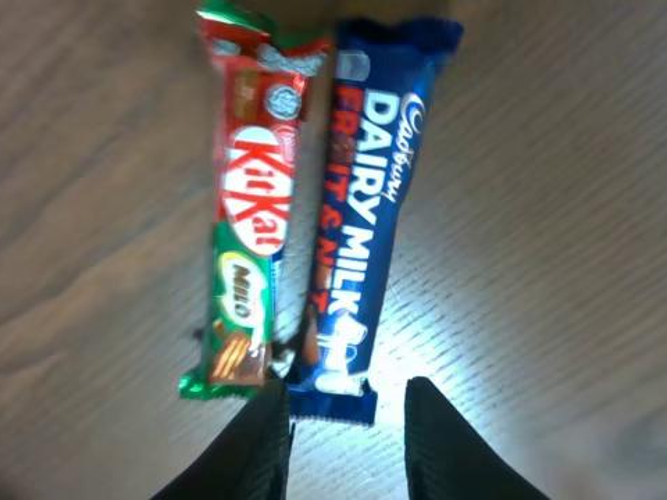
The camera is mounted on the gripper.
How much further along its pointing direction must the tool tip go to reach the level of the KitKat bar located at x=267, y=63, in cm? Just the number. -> 7.0
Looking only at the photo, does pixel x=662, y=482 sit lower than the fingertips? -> yes
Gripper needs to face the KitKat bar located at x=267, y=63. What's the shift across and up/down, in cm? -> left: 2.2, up: 6.6
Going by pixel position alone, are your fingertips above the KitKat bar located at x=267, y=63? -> no
